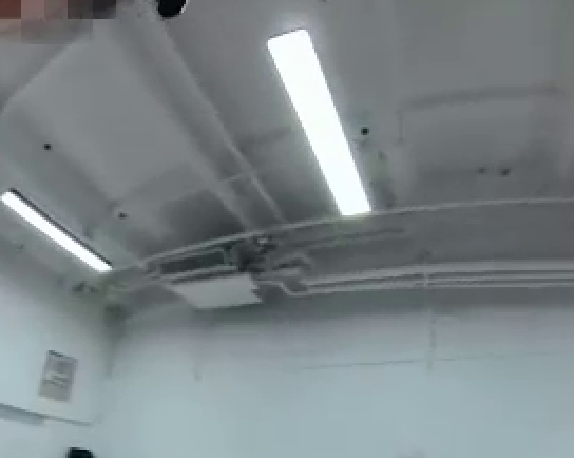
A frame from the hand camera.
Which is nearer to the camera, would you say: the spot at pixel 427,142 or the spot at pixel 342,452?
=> The spot at pixel 342,452
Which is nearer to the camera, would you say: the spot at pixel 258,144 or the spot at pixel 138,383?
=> The spot at pixel 258,144
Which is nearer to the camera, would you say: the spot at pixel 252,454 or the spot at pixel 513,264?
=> The spot at pixel 513,264
